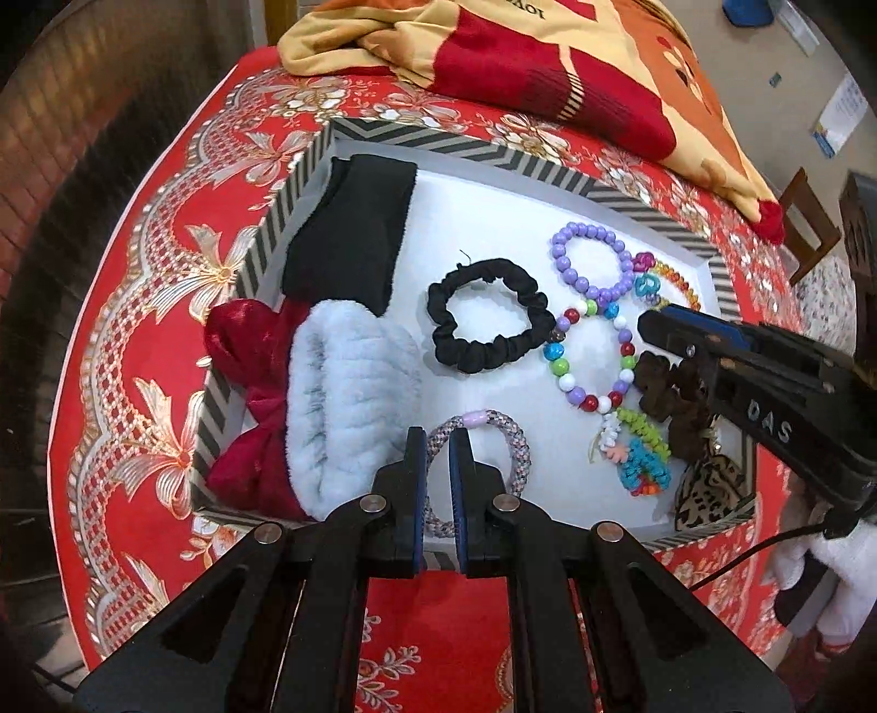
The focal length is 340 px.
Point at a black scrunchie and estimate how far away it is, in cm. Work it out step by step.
Pixel: (470, 357)
Edge pixels: (481, 261), (500, 365)
Size in the image = √((500 − 481)² + (365 − 261)²) = 106 px
Physical size ≈ 5.4 cm
Distance = focal length × physical size / size in the image = 340 × 5.4 / 106 = 17.3 cm
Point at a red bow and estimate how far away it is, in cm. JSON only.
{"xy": [248, 340], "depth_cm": 11.5}
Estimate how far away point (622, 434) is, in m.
0.168
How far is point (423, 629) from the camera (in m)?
0.127
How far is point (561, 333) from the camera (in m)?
0.178
